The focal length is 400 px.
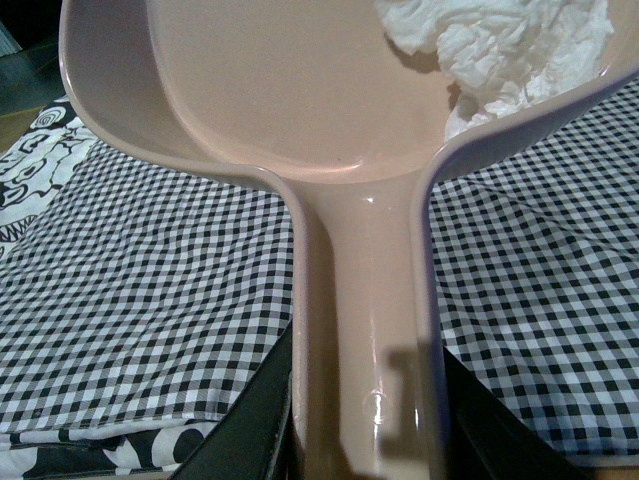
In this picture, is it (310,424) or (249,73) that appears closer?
(310,424)

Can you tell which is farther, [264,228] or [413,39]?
[264,228]

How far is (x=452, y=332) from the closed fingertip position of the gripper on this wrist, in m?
0.388

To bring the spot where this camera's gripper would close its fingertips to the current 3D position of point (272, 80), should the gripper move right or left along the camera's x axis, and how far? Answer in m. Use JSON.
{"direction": "left", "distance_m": 0.030}

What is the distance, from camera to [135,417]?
37.9cm

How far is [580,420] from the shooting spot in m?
0.358

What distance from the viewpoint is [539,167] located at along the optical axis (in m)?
0.625

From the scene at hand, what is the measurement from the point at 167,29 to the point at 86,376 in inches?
15.08

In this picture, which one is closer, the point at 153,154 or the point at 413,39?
the point at 153,154

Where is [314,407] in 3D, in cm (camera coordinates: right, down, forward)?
(-0.1, 3.1, 7.5)

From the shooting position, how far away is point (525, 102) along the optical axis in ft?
0.429

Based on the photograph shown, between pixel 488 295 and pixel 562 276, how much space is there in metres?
0.090

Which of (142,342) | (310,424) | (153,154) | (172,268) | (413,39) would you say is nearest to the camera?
(310,424)

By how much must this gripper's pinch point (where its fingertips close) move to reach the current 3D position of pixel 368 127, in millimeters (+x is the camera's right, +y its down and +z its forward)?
(12, -70, 62)

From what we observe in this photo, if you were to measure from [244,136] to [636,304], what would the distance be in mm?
465

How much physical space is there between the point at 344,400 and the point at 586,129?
77.4 centimetres

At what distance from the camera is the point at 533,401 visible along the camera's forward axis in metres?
0.383

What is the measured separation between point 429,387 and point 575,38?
118 mm

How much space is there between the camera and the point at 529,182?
1.987ft

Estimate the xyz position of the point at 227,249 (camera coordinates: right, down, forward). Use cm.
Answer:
(-12.6, 0.6, 54.5)

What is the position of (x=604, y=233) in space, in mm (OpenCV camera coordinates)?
(365, -15, 505)

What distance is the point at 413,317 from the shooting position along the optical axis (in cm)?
8.2

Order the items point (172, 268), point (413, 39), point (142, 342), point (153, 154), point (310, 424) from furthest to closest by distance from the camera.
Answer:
point (172, 268) → point (142, 342) → point (413, 39) → point (153, 154) → point (310, 424)

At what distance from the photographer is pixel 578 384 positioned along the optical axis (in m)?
0.381

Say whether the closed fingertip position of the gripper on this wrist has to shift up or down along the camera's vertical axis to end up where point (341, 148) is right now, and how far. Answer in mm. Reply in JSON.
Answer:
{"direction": "up", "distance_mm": 61}

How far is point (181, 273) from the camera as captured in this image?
534 millimetres

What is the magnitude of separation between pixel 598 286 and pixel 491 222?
15.5 centimetres
